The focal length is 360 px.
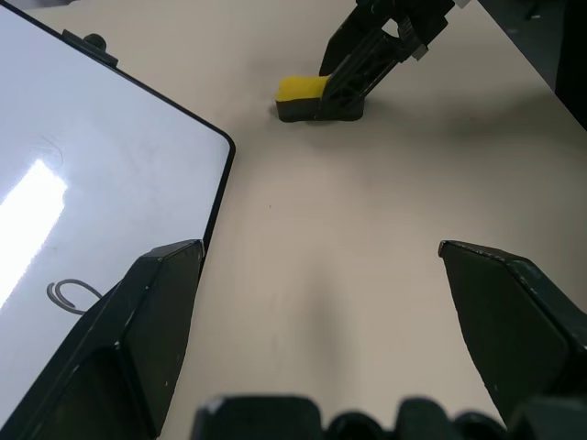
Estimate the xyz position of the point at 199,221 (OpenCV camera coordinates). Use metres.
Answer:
(-0.056, 0.000, 0.215)

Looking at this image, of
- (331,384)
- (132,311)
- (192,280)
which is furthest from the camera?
(331,384)

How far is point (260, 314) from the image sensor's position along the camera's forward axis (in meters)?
0.19

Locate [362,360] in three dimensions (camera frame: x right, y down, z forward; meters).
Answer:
(0.032, 0.066, 0.170)

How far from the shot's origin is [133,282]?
6.8cm

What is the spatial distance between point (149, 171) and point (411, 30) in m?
0.18

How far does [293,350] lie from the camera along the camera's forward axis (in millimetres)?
178

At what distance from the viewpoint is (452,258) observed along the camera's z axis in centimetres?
9.7

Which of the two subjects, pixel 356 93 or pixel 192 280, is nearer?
pixel 192 280

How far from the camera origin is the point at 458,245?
0.313 feet

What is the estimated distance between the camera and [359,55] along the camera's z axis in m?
0.24

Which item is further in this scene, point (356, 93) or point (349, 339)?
point (356, 93)

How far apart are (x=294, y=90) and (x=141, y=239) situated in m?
0.17

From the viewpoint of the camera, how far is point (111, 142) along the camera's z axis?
188 mm

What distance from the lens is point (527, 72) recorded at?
312 mm

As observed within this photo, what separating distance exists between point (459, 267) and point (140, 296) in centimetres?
7.7

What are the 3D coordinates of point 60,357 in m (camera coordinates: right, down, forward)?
(-0.038, 0.022, 0.057)

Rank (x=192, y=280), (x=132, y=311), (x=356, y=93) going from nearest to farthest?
(x=132, y=311), (x=192, y=280), (x=356, y=93)

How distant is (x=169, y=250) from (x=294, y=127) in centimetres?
22.8

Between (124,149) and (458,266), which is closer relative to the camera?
(458,266)

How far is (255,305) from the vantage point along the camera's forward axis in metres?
0.20

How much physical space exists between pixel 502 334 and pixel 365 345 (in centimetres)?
10.8

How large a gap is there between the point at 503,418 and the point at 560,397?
0.02 m
